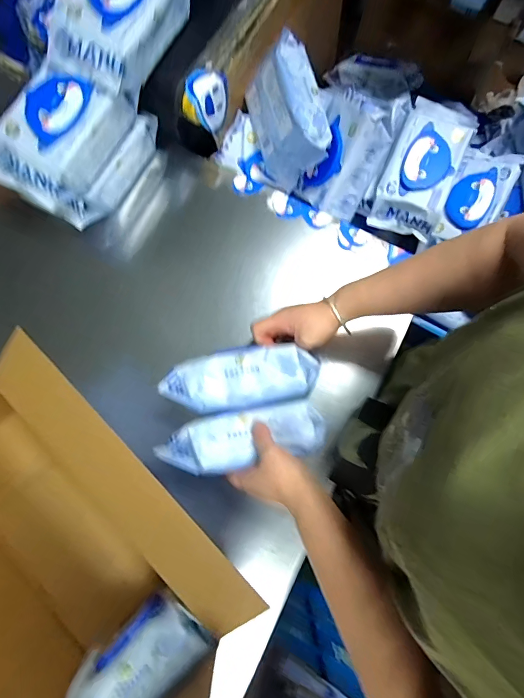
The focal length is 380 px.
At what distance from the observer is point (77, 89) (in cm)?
53.3

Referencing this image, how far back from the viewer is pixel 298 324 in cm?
49.0

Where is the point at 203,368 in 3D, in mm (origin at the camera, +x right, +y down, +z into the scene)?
(-74, 24, 489)

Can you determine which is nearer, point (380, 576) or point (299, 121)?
point (380, 576)

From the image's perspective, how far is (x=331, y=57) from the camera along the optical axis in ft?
3.739

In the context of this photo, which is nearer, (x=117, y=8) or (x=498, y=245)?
(x=498, y=245)

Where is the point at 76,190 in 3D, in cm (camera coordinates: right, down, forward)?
(-27.0, -23.4, 57.0)

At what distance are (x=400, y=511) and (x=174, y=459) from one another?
0.299 m

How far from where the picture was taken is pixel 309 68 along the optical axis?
2.019ft

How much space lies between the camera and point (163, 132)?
672 millimetres

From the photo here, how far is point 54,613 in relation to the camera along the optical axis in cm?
54.9

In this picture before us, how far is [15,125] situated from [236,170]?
33.0cm

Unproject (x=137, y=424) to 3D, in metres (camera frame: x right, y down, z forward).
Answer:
(-0.194, 0.118, 0.610)

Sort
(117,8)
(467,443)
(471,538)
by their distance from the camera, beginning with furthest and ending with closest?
(117,8)
(467,443)
(471,538)

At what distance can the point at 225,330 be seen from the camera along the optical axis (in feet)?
2.226

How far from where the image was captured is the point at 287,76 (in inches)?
23.58

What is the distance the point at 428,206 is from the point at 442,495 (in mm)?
532

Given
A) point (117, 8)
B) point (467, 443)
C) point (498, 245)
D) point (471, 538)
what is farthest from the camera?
point (117, 8)

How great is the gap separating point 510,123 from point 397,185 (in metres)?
0.334

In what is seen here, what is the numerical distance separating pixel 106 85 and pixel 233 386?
1.475 ft

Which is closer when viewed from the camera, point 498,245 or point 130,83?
point 498,245

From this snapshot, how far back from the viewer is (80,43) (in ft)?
1.701

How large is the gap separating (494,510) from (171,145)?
28.82 inches
